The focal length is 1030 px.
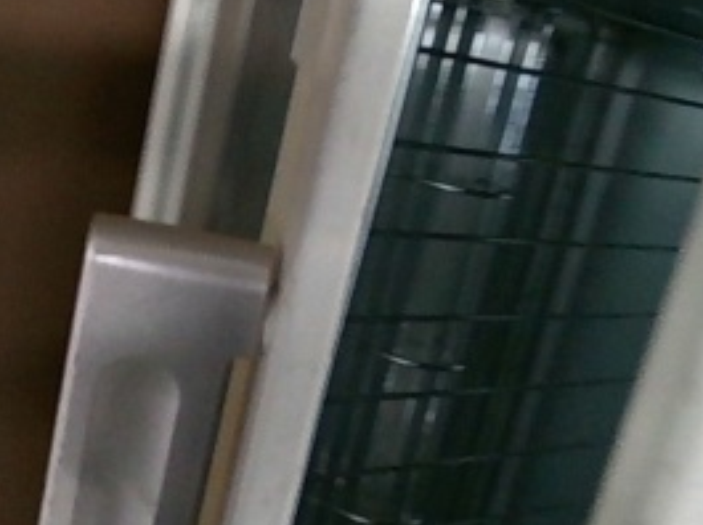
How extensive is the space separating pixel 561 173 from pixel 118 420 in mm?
253

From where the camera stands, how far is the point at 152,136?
0.290 m

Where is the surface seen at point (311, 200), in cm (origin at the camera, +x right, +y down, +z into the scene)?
(-0.5, -0.8, 13.2)

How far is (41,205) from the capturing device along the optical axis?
11.93 inches

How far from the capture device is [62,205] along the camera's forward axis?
308mm

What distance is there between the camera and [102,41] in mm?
300

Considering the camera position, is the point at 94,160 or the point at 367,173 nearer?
the point at 367,173

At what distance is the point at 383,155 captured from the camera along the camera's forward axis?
0.429 ft

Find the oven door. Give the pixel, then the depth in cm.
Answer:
(346, 51), 12.8 cm

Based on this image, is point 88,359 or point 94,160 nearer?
point 88,359

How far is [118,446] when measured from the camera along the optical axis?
139mm

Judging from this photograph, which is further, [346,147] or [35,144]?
[35,144]

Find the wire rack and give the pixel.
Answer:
(492,314)

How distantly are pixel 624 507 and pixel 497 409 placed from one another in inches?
8.78

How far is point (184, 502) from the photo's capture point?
0.464 ft

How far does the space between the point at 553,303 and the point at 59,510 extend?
27.1 centimetres

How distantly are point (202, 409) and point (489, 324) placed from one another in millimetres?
247

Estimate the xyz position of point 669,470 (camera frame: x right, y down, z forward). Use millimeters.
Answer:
(49, 33, 168)

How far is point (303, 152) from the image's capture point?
5.31 inches
